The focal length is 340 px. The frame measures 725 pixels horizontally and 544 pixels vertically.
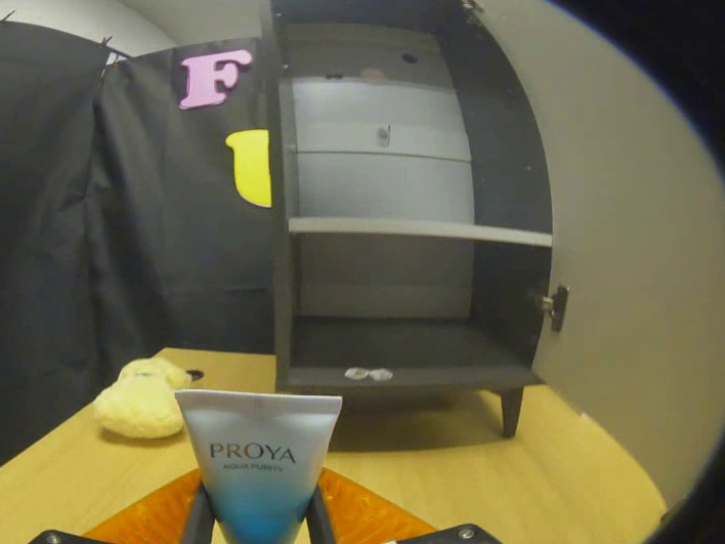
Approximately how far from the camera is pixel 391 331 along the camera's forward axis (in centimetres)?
53.5

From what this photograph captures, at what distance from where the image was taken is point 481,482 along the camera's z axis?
1.059ft

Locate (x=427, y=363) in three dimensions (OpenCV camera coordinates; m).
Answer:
(0.089, 0.129, 0.417)

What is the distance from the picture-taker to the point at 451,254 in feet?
2.04

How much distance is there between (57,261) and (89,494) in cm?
72.3

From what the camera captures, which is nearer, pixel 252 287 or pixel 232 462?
pixel 232 462

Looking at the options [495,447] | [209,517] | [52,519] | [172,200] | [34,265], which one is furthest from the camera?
[172,200]

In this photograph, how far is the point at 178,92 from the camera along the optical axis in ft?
2.81

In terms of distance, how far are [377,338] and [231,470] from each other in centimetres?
41.8

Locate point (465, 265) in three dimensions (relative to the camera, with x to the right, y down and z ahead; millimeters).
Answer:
(199, -19, 628)

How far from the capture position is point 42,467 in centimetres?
19.7

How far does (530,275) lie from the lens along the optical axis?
449 mm

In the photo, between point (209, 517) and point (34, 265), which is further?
point (34, 265)

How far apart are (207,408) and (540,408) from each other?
0.64 meters

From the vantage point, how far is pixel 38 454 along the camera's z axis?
0.21 m

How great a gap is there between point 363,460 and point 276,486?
0.32m

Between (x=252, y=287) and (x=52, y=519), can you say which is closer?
(x=52, y=519)

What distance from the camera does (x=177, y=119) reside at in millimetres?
849

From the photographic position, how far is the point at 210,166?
33.68 inches

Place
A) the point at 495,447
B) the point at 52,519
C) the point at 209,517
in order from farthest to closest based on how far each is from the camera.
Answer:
the point at 495,447 > the point at 52,519 > the point at 209,517

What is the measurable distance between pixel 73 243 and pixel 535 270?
3.383ft

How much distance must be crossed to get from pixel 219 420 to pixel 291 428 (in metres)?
0.02

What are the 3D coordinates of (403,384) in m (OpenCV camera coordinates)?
(0.051, 0.138, 0.352)
